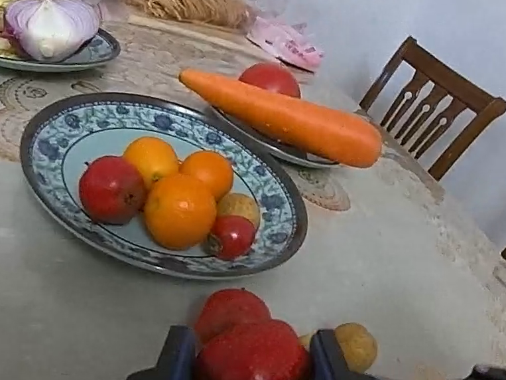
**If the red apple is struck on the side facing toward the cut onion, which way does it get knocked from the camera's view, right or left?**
Right

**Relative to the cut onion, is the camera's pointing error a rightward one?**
Yes

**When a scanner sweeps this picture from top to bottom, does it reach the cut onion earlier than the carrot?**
Yes

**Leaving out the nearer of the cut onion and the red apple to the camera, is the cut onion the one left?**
Yes

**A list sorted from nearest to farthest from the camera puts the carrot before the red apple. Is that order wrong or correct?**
Wrong

